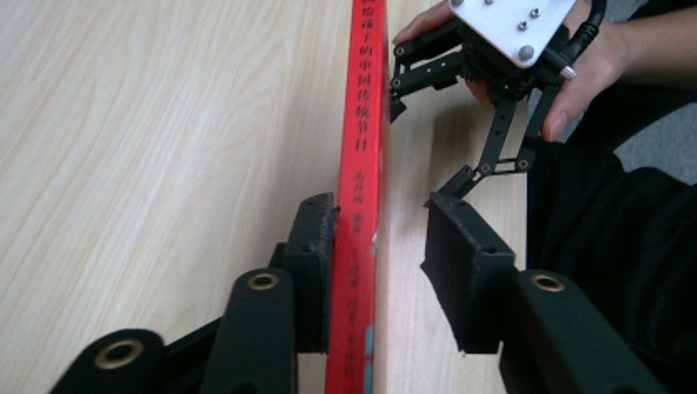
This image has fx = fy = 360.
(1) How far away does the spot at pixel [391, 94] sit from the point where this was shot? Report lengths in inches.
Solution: 10.2 inches.
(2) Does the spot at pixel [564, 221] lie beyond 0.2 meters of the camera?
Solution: Yes.
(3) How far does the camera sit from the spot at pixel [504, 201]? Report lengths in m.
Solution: 0.297 meters.
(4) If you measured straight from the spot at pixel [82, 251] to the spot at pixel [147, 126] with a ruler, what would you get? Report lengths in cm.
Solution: 10.6 centimeters.
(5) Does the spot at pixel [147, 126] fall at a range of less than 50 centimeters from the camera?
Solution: Yes.
